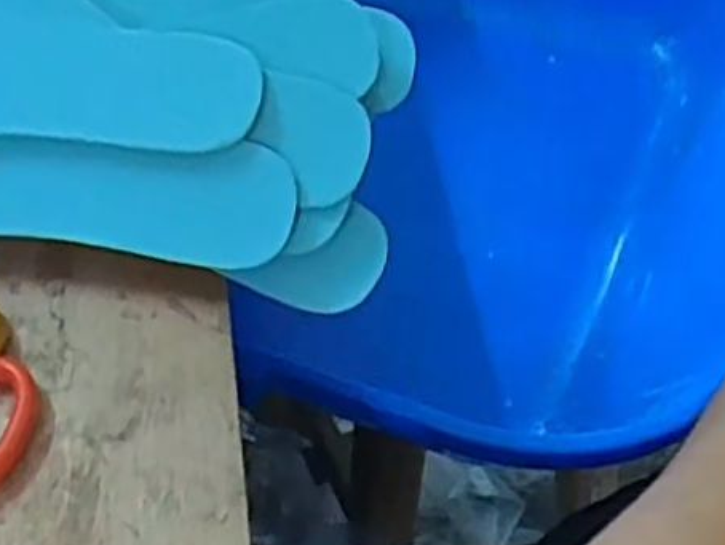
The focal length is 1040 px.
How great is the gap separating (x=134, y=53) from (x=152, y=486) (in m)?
0.175

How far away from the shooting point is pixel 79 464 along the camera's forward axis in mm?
373

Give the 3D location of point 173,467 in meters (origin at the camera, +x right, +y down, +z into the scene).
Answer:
(-0.069, 0.071, 0.373)

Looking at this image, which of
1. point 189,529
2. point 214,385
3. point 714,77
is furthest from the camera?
point 714,77

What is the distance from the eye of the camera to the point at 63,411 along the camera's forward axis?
385mm

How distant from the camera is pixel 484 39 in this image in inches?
36.68

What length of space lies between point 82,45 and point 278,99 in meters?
0.084

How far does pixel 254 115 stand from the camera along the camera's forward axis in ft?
1.355

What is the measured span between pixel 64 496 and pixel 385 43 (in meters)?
0.225

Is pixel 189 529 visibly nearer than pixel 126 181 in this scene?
Yes

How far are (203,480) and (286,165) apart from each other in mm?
128

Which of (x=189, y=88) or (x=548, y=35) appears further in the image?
(x=548, y=35)

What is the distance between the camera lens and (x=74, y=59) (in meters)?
0.419

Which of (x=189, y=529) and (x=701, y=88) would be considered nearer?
(x=189, y=529)

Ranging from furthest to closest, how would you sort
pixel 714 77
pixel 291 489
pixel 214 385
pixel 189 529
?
pixel 291 489
pixel 714 77
pixel 214 385
pixel 189 529

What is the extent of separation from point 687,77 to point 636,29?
0.069m

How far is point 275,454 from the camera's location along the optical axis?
1.085 m

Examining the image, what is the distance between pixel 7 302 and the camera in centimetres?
41.9

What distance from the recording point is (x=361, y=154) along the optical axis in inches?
16.36

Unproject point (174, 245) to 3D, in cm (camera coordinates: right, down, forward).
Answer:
(-7.4, -1.1, 40.8)

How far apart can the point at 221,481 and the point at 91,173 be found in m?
0.135

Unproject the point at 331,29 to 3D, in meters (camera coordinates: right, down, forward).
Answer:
(-0.013, -0.100, 0.433)

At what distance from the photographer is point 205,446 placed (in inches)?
14.88
